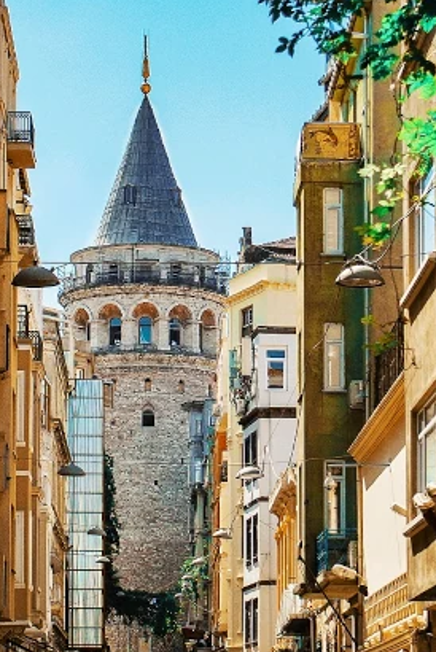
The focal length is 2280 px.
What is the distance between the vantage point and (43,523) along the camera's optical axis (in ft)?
223

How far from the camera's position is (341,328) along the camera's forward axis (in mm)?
44275

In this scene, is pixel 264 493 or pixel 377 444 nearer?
pixel 377 444

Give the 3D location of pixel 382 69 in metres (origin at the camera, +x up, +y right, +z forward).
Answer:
(1.34, 0.86, 11.88)

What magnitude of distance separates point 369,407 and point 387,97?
18.8 feet

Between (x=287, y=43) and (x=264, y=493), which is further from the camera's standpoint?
(x=264, y=493)

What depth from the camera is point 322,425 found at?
4519cm

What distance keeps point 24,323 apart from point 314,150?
15453 millimetres

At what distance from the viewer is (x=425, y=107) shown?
29.6 m

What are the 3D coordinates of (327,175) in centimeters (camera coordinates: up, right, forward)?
(292, 212, 4423)

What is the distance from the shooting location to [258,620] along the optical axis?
76300mm

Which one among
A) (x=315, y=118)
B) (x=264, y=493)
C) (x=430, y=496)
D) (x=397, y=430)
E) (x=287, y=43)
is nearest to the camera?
(x=287, y=43)

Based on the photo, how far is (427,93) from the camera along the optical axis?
1224 cm

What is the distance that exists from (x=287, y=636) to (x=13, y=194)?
15150 mm

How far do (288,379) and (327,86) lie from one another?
29591mm

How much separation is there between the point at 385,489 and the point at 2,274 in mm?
11173

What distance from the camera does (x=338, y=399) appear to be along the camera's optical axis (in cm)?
4509

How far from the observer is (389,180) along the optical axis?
12982 mm

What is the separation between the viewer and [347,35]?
11936 millimetres

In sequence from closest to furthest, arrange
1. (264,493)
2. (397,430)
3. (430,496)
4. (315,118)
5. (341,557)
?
(430,496) < (397,430) < (341,557) < (315,118) < (264,493)

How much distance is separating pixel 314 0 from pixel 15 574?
40.7 metres

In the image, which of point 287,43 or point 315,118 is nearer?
point 287,43

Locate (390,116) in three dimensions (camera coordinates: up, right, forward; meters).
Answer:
(3.74, 3.09, 40.75)
